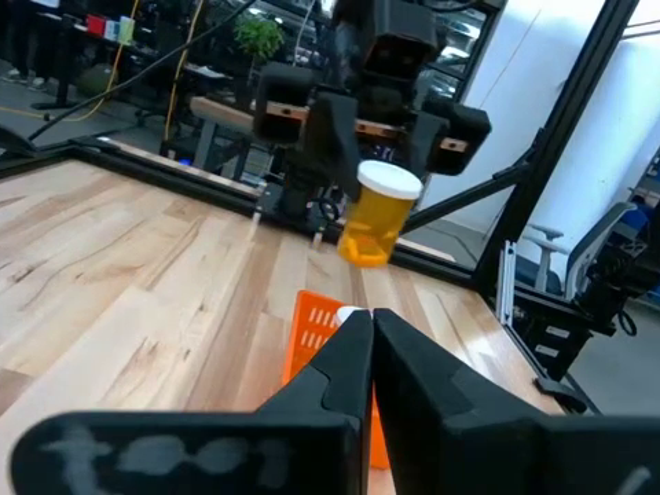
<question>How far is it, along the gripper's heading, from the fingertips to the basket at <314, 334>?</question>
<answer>Around 28.1cm</answer>
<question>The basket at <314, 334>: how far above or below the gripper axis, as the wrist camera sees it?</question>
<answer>Down 16.5cm</answer>
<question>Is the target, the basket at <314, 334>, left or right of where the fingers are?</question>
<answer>Left</answer>
